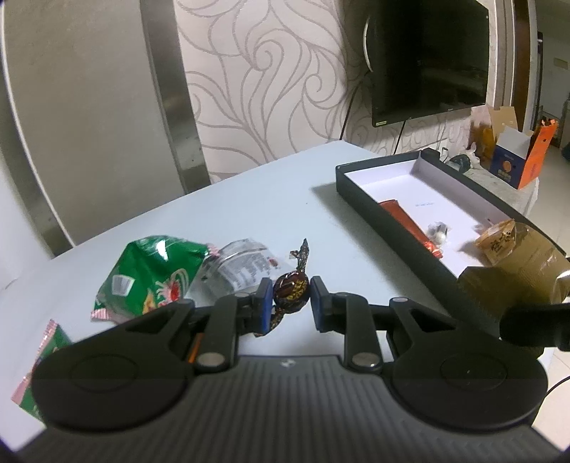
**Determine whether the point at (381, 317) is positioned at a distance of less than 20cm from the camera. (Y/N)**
Y

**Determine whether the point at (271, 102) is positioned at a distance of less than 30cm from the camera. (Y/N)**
N

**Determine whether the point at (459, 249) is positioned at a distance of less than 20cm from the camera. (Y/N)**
N

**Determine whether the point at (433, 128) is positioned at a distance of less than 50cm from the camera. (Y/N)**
N

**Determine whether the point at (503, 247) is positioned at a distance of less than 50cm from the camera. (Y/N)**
Y

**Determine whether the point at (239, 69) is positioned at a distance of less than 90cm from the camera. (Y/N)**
Y

